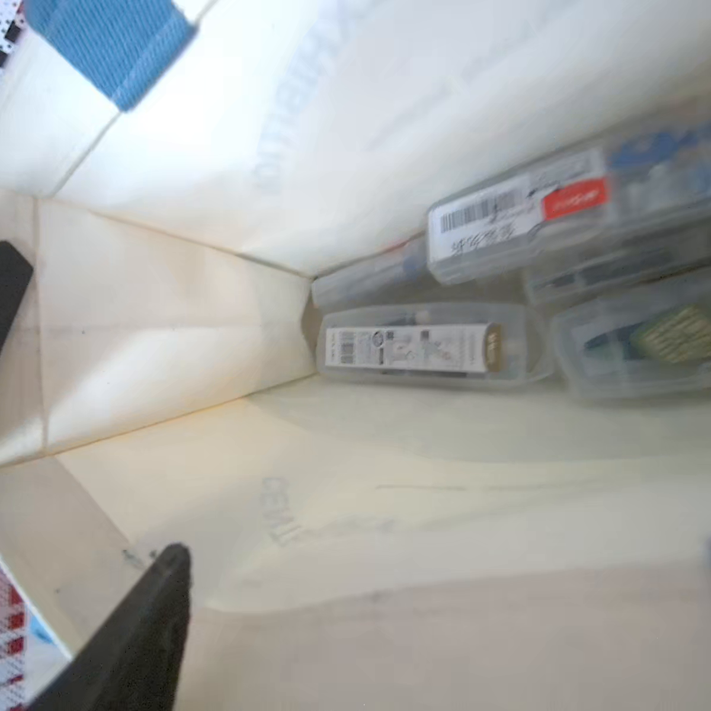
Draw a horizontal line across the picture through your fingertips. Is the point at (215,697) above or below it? below
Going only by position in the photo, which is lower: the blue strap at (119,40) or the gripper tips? the gripper tips
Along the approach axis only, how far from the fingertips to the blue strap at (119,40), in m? 0.087 meters
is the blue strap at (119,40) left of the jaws yes
